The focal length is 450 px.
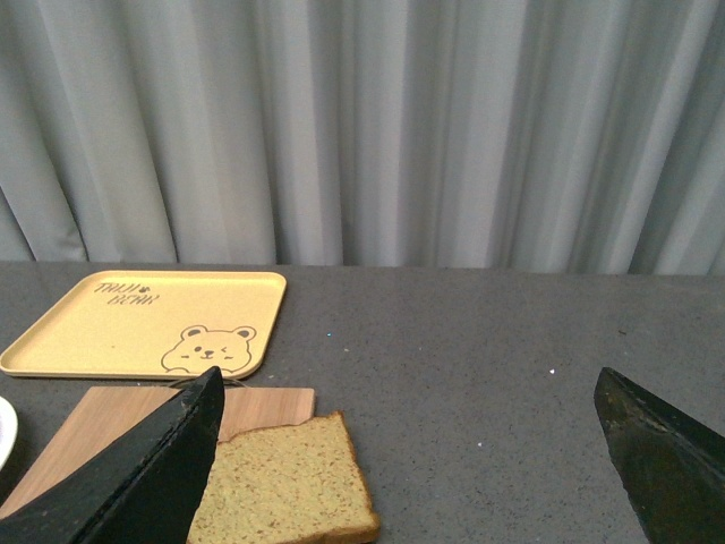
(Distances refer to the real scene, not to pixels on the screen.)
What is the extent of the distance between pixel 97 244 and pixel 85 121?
0.218 m

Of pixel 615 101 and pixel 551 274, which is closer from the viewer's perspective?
pixel 615 101

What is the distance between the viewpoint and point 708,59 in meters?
0.583

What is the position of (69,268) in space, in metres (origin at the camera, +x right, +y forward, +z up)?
(-0.484, 0.738, 0.016)

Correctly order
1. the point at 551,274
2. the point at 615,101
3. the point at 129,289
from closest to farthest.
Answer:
1. the point at 615,101
2. the point at 129,289
3. the point at 551,274

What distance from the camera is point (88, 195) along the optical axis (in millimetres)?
691

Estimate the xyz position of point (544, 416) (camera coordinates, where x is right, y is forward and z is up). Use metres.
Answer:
(0.186, 0.462, -0.143)

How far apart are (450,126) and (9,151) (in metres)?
0.633

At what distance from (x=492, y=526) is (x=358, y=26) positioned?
59.4 centimetres

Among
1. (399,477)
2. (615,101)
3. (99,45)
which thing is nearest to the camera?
(399,477)

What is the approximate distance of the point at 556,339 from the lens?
573 millimetres

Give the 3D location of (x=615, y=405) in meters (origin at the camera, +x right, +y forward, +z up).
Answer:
(0.052, 0.092, -0.026)

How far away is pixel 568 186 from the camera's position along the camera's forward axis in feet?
2.181

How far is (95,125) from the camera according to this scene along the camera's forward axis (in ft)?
1.996

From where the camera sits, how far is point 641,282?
2.294 ft

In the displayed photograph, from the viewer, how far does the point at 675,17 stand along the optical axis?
0.561 m

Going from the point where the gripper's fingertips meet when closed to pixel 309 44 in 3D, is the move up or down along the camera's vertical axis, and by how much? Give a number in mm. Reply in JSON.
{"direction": "up", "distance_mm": 321}

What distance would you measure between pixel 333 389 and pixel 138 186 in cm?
43.1

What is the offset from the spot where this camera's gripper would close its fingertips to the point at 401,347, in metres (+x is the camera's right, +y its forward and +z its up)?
(0.039, 0.457, -0.064)

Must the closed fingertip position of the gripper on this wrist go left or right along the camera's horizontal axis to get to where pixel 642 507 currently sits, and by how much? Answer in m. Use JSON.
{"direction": "right", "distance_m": 0.045}

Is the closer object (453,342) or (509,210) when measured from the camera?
(453,342)

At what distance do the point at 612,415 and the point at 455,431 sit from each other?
1.230ft

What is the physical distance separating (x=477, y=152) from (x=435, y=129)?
70 mm

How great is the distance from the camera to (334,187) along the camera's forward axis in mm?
698

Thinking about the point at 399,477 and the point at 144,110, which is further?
the point at 144,110

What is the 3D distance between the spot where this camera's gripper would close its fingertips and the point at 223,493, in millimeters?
324

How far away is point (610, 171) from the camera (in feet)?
2.223
